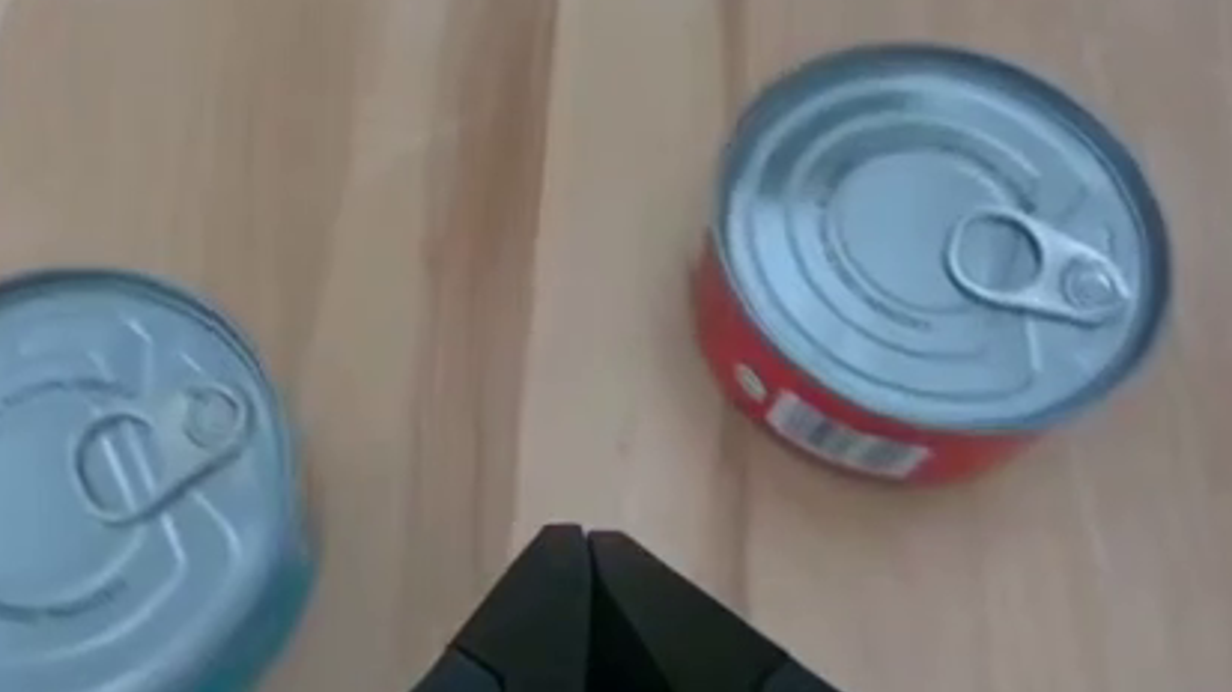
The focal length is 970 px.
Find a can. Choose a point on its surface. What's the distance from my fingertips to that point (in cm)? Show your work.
Where the fingertips would meet: pixel (598, 564), depth: about 10.9 cm
Can: pixel (932, 275), depth: about 18.1 cm
Ahead = object depth - fingertip depth = 18.1 - 10.9 = 7.2 cm
Right of the fingertips: about 7.0 cm
Down from the fingertips: about -4.2 cm
Total distance = sqrt(ahead^2 + right^2 + down^2) = sqrt(7.2^2 + 7.0^2 + (-4.2)^2) = 10.9 cm
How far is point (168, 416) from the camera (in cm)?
16.9
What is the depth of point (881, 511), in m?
0.194
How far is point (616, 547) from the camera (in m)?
0.101
